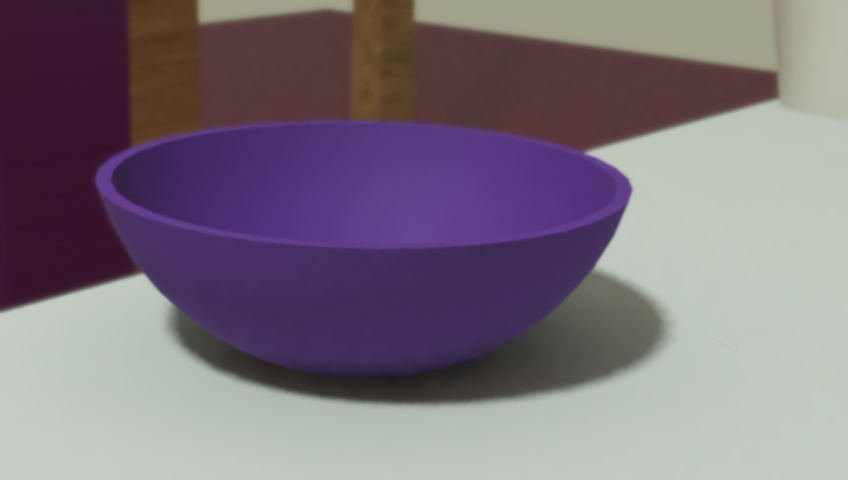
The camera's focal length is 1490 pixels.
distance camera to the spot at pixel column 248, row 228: 0.34 m
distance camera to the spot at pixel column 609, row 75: 5.16 m
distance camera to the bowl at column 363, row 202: 0.35 m
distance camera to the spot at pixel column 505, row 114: 4.43 m
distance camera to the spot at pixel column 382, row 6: 2.74 m
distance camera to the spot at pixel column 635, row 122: 4.37 m
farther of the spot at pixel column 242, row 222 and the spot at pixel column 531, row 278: The spot at pixel column 242, row 222
